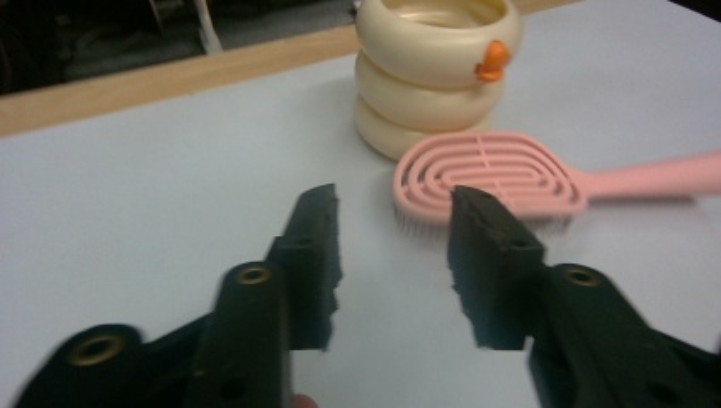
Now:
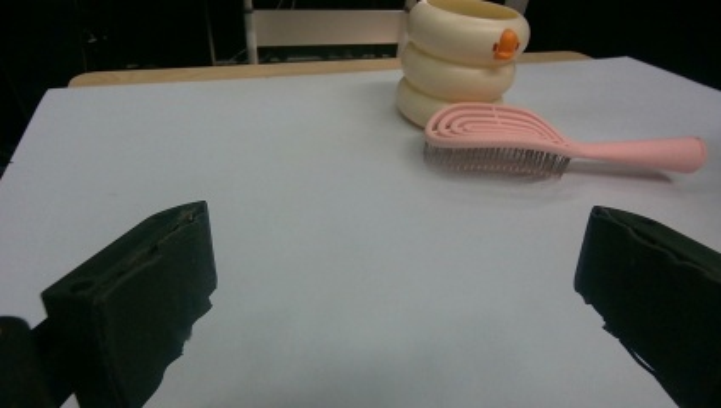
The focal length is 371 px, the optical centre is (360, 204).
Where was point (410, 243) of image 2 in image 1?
[381, 379]
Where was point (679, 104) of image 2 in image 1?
[700, 62]
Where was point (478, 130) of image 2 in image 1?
[461, 182]
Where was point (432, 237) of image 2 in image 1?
[408, 361]
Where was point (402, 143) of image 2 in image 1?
[366, 187]
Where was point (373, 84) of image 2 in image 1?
[328, 84]
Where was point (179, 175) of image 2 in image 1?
[77, 303]
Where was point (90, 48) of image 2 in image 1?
[1, 9]
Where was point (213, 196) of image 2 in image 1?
hidden
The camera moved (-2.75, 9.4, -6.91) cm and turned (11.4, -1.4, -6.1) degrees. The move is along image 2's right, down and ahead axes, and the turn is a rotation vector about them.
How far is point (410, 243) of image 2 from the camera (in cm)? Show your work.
Match in image 1: (381, 379)
Lens distortion: small
Without the rotation = (381, 379) rotated by (-11.4, 1.4, 6.1) degrees = (368, 482)
Shift in y = 482 - 243 = 239 px
Pixels from centre = 482 - 204 = 278 px
Depth = (focal length * move down - pixels from centre * move ahead) / shift = (371 * 9.4 - 278 * (-6.91)) / 239 = (3487.4 - (-1920.98)) / 239 = 5408.38 / 239 = 22.6 cm
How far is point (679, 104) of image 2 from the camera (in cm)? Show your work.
Match in image 1: (700, 62)
Lens distortion: small
Without the rotation = (700, 62) rotated by (-11.4, 1.4, 6.1) degrees = (710, 175)
Shift in y = 175 - 104 = 71 px
Pixels from centre = 175 - 204 = -29 px
Depth = (focal length * move down - pixels from centre * move ahead) / shift = (371 * 9.4 - (-29) * (-6.91)) / 71 = (3487.4 - 200.39) / 71 = 3287.01 / 71 = 46.3 cm
